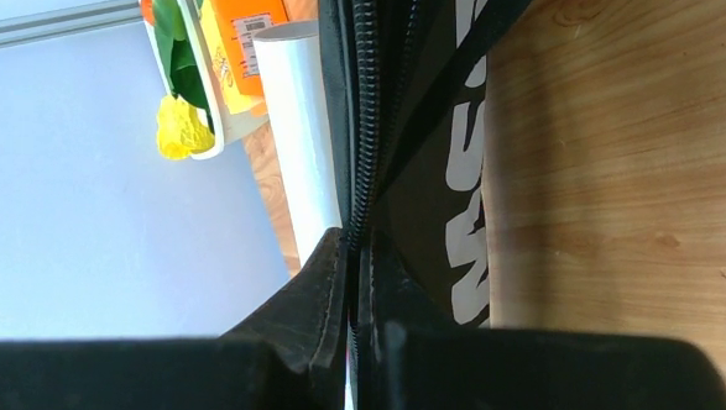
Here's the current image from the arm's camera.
closer to camera: the spot at pixel (272, 177) or the spot at pixel (249, 74)? spot at pixel (249, 74)
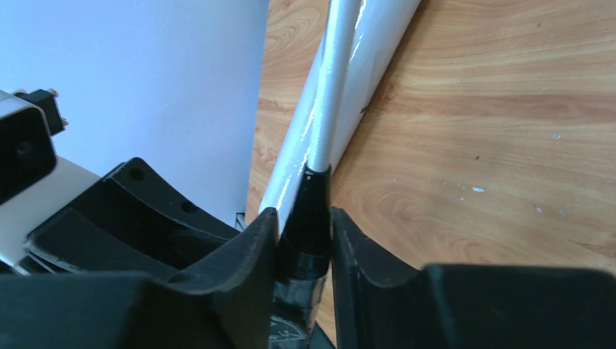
closer to camera: the spot at pixel (343, 300) or the spot at pixel (30, 83)? spot at pixel (343, 300)
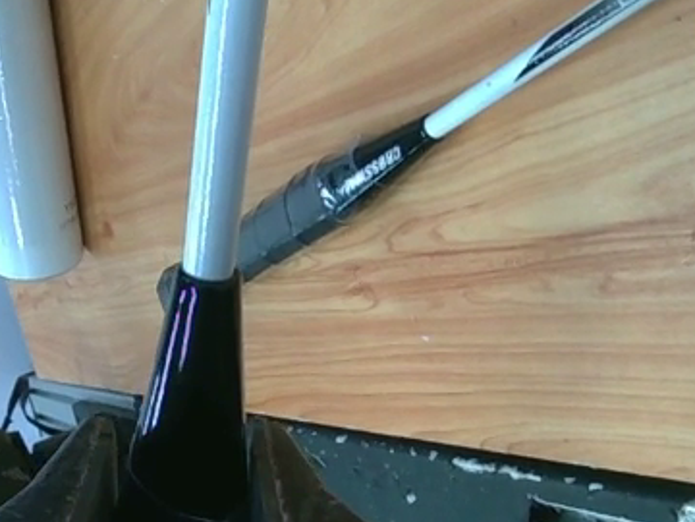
closer to camera: the spot at pixel (49, 14) or the spot at pixel (381, 401)? spot at pixel (381, 401)
